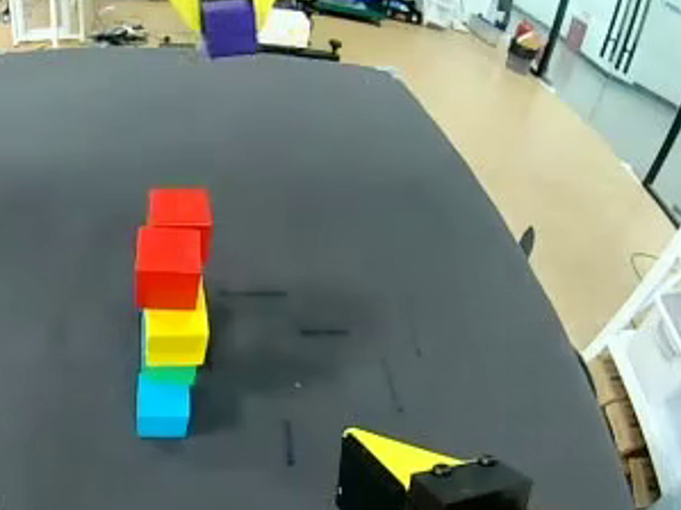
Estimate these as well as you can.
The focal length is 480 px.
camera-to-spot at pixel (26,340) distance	27 centimetres
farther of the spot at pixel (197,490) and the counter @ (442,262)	The counter @ (442,262)
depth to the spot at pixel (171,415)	25 centimetres
